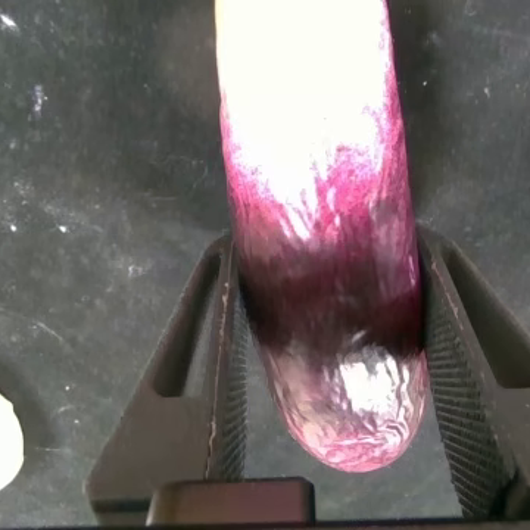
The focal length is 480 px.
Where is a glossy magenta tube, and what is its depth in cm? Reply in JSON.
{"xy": [320, 221], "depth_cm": 9.1}
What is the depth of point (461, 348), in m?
0.081
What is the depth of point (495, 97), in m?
0.105
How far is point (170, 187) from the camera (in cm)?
11.4
